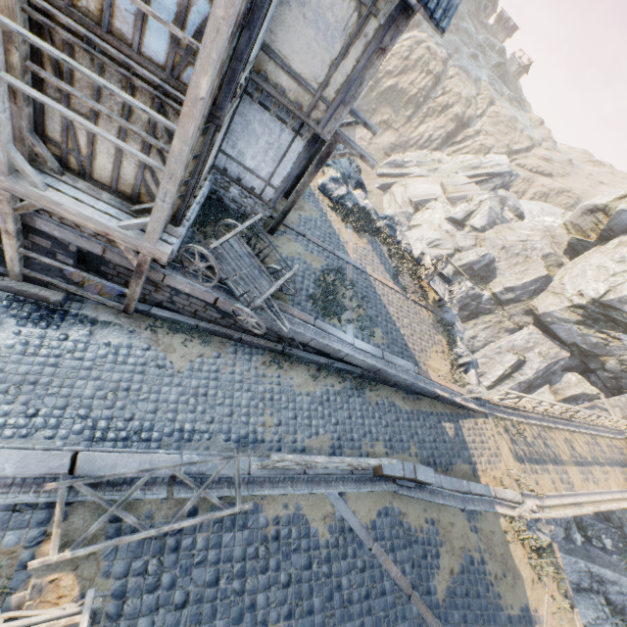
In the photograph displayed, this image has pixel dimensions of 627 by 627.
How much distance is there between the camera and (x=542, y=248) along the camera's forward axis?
32.2 meters

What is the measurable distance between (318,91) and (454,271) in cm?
2942

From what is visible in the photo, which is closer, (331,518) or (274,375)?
(331,518)

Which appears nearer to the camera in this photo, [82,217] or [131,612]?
[131,612]

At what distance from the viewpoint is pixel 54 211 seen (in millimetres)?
6520

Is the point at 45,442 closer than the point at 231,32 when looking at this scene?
No

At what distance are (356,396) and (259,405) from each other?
357 centimetres

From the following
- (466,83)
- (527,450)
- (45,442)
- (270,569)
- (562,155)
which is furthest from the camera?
(562,155)

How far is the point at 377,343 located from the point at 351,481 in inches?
196

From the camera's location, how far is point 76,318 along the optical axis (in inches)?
346

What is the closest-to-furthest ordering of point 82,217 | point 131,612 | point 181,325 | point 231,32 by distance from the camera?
point 231,32 < point 131,612 < point 82,217 < point 181,325

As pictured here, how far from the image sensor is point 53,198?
6301 mm

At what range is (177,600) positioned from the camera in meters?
5.20

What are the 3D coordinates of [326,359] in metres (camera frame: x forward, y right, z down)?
(11.18, 0.47, 1.62)

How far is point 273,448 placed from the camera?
29.9ft

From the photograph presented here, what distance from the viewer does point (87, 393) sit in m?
7.97

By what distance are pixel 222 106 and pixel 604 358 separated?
32758mm

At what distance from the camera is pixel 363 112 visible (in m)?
43.9

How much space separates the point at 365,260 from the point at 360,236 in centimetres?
148

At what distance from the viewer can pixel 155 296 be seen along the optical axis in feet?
30.2

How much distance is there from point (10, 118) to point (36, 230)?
288 cm

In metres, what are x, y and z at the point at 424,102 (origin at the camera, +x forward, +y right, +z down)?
(49.09, 17.41, -33.06)

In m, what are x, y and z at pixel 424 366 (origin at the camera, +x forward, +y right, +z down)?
(12.60, 4.47, 2.15)
